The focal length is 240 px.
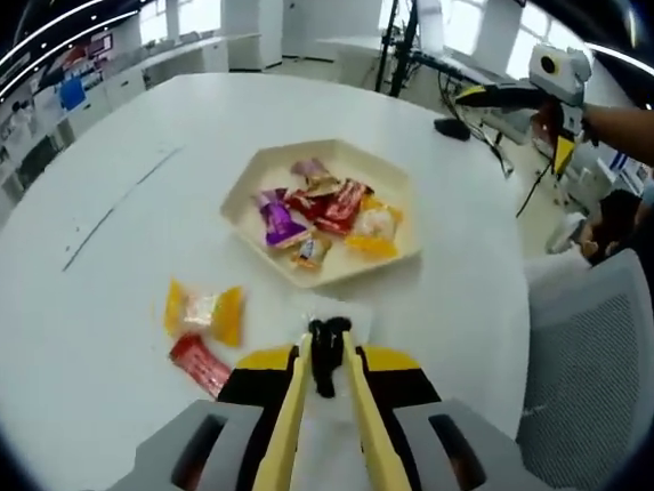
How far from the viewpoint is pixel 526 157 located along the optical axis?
2337 mm

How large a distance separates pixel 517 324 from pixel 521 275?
0.075 meters

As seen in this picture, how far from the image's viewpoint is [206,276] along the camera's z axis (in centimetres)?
21.0

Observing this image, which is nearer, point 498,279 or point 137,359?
point 137,359

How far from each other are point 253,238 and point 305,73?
3863mm

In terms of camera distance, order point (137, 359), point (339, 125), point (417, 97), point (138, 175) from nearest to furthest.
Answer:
point (137, 359), point (138, 175), point (339, 125), point (417, 97)

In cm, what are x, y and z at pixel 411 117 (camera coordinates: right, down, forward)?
(19.4, -29.4, 47.5)

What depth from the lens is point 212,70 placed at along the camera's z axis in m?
2.017

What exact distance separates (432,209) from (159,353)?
0.345 meters

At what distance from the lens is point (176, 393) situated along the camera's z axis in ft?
0.471

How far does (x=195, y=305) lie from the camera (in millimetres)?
176

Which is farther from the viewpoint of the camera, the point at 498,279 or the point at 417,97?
the point at 417,97

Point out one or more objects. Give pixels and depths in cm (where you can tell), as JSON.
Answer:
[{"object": "pale hexagonal tray", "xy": [252, 180], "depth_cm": 26.5}, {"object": "yellow-ended wrapped sweet", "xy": [203, 311], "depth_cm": 17.3}, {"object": "red wrapped sweet", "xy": [200, 362], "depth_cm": 15.2}, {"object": "round white bench", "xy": [90, 306]}]

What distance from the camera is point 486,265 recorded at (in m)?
0.246

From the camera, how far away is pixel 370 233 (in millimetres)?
232

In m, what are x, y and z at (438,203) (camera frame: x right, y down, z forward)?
(0.152, -0.056, 0.300)

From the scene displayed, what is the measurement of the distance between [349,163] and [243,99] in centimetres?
36.0

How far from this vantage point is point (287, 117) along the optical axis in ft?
1.357
